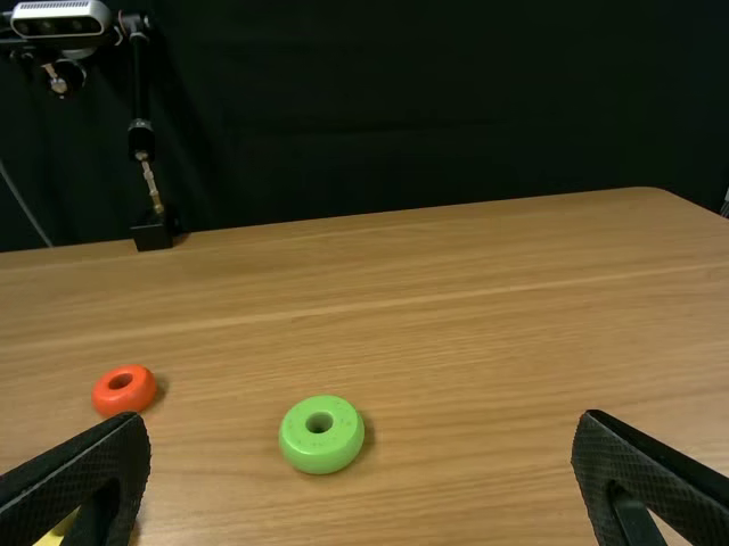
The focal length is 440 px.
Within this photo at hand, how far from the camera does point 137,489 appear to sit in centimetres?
9.2

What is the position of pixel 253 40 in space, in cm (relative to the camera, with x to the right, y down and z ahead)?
(-14.7, -33.4, 62.3)

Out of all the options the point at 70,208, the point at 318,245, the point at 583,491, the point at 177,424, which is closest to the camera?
the point at 583,491

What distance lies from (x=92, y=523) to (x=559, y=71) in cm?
75.6

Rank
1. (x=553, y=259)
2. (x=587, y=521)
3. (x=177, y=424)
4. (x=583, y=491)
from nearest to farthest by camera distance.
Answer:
(x=583, y=491), (x=587, y=521), (x=177, y=424), (x=553, y=259)

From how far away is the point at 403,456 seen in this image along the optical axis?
272 mm

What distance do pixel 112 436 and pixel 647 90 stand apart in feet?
2.706

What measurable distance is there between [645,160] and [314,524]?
0.763 m

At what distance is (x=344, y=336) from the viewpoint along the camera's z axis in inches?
15.11

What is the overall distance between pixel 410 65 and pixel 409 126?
87 millimetres

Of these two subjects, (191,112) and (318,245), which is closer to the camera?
(318,245)

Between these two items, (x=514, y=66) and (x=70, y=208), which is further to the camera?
(x=70, y=208)

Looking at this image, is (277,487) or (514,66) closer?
(277,487)

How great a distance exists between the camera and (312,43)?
2.056ft

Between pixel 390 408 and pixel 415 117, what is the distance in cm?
50.4

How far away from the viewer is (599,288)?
415mm

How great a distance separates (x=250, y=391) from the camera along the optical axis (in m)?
0.333

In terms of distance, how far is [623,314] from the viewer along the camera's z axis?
0.379 meters

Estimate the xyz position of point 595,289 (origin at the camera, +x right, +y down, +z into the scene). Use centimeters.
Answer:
(22.5, 1.4, 41.6)

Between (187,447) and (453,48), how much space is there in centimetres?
61.4

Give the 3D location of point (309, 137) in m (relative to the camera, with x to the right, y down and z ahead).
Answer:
(-0.074, -0.215, 0.687)

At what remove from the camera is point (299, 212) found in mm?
745

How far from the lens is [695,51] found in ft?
2.115
